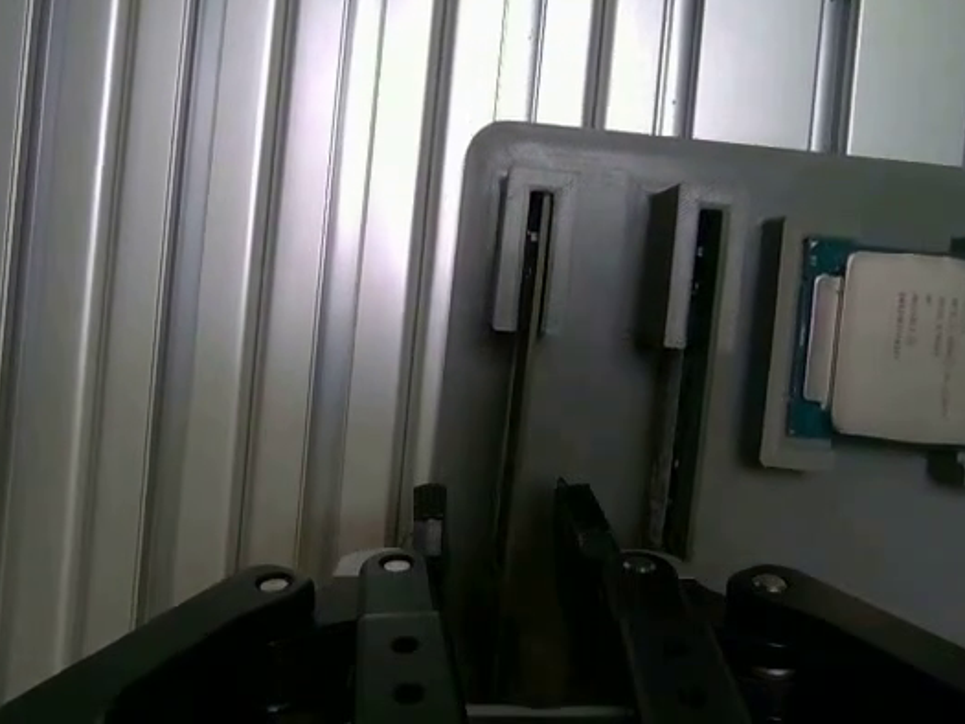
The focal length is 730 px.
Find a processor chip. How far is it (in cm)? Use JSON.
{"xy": [923, 318], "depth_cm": 16.0}
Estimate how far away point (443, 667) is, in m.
0.079
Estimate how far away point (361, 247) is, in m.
0.184
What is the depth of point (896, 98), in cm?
18.0
